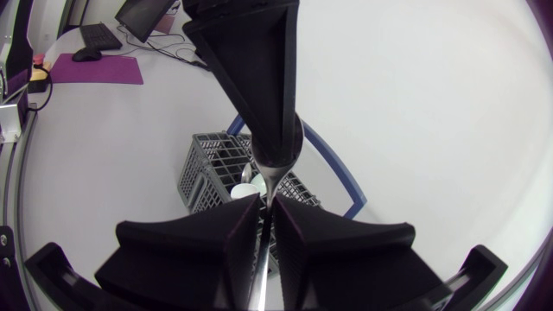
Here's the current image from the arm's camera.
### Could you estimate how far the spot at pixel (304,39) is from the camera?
78.1 centimeters

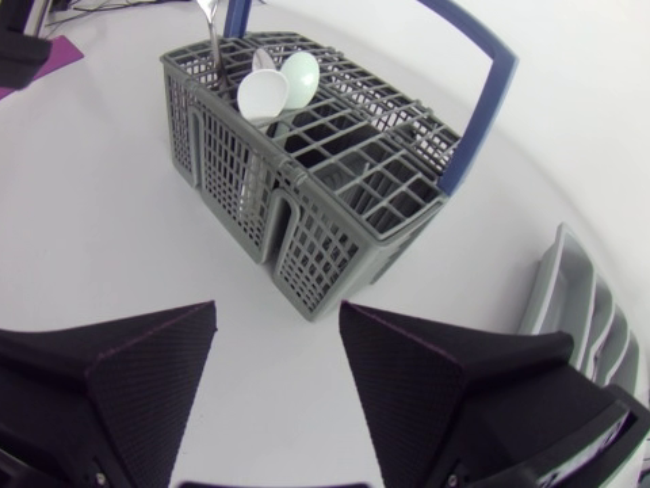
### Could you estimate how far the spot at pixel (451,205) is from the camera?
36.1 centimeters

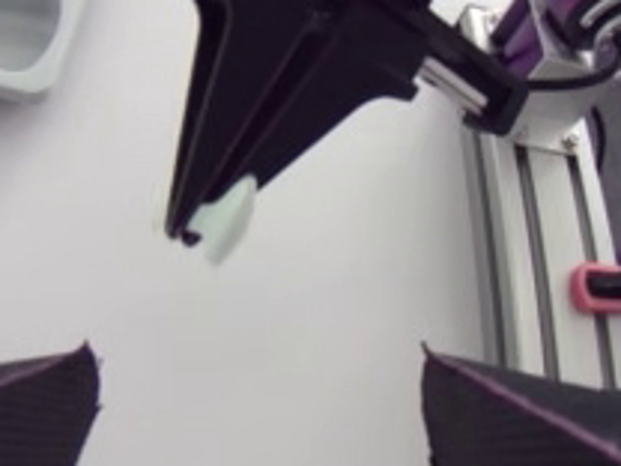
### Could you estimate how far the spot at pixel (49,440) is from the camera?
9.2 centimeters

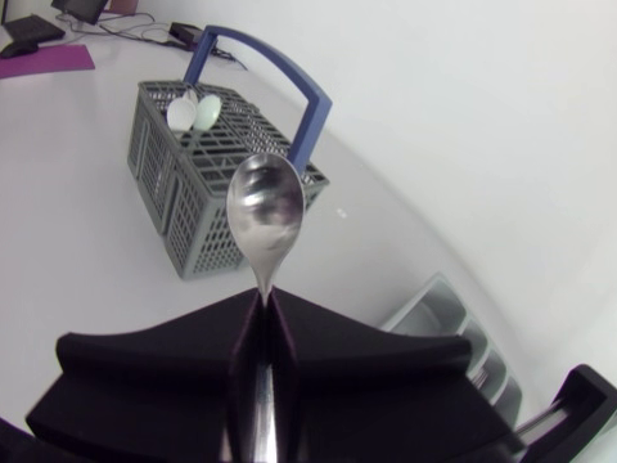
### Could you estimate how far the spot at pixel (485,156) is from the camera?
57.2 centimeters

